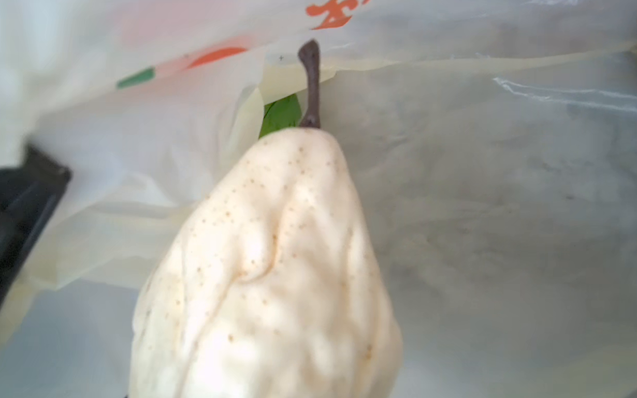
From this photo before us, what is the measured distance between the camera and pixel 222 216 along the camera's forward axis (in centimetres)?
7.1

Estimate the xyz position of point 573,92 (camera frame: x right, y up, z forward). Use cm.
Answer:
(13.5, 5.4, 22.6)

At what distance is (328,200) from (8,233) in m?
0.070

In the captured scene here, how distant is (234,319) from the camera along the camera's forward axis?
0.203 feet

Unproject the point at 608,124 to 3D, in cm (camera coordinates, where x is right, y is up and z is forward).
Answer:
(14.7, 3.6, 21.8)

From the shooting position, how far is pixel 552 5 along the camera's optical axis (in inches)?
9.49

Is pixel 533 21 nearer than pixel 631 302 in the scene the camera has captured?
No

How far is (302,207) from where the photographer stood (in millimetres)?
76

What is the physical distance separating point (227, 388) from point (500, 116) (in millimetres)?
225

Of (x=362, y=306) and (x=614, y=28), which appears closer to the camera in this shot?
(x=362, y=306)

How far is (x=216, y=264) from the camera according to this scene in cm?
6.7

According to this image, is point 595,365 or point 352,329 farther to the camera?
point 595,365

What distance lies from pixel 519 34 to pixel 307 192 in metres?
0.222

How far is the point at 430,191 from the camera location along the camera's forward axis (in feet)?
0.761

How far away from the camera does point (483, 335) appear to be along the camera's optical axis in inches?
8.14

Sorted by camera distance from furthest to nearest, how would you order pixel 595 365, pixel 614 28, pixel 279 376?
pixel 614 28 > pixel 595 365 > pixel 279 376

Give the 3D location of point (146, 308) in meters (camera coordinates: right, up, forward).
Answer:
(-0.039, -0.023, 0.072)

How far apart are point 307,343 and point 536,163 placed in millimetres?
202

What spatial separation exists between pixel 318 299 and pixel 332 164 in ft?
0.098

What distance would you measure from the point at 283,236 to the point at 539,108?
0.688 ft

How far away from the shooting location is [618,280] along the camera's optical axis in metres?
0.200

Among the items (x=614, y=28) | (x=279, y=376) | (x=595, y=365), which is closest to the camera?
(x=279, y=376)

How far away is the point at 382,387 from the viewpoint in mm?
74
